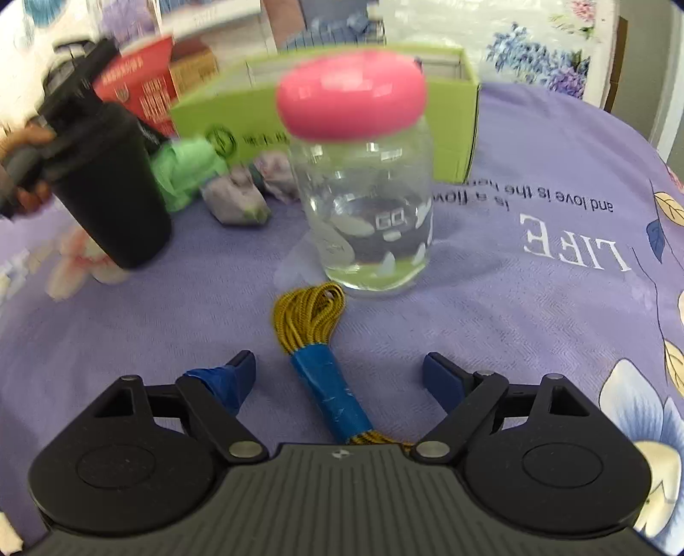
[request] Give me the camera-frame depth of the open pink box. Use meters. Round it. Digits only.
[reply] not visible
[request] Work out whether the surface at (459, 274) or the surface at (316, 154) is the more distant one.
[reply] surface at (459, 274)
